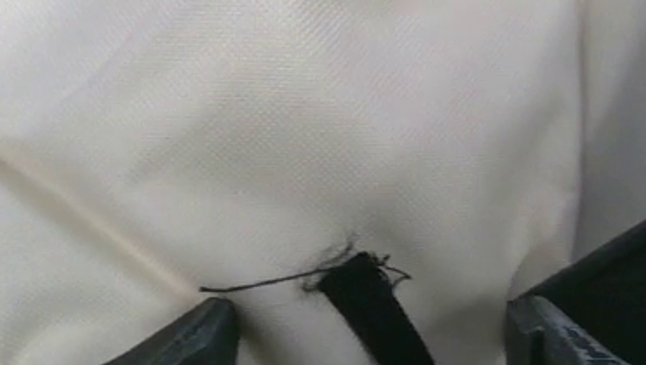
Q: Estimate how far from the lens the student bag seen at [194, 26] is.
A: It's roughly 15.2 centimetres from the lens.
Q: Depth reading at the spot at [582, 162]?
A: That's 16.1 centimetres.
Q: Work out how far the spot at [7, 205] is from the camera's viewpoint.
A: 14.8 centimetres from the camera.
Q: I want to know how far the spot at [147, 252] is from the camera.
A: It's 14.8 centimetres away.
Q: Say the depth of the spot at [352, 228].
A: 15.2 centimetres from the camera.
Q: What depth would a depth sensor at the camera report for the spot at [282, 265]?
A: 15.1 centimetres or so.
